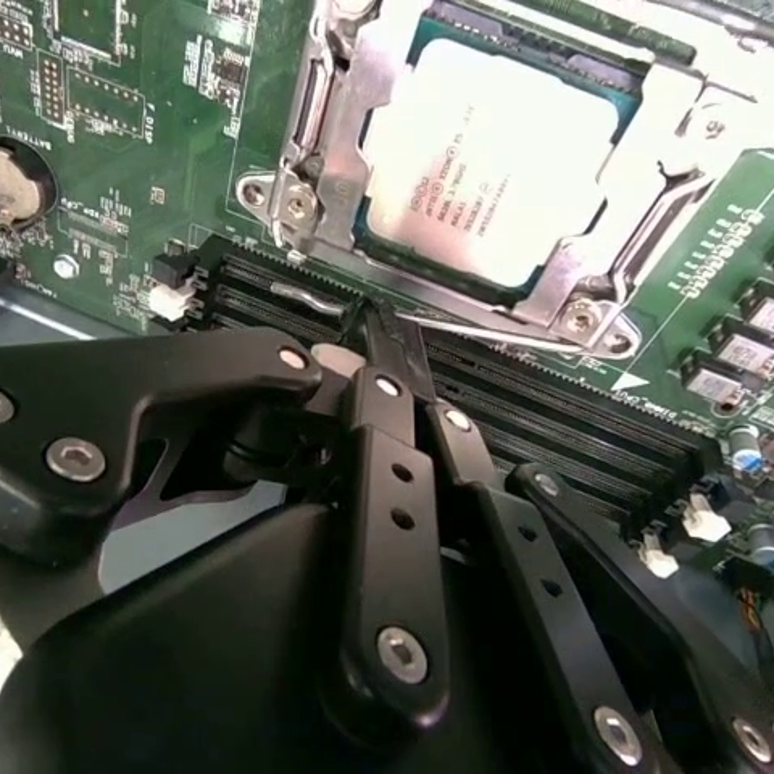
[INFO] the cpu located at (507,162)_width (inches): 1.9
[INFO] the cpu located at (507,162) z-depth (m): 0.127
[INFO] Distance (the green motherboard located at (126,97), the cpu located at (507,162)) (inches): 3.5
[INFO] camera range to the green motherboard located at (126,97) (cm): 15.0
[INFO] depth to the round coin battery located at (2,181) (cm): 16.9
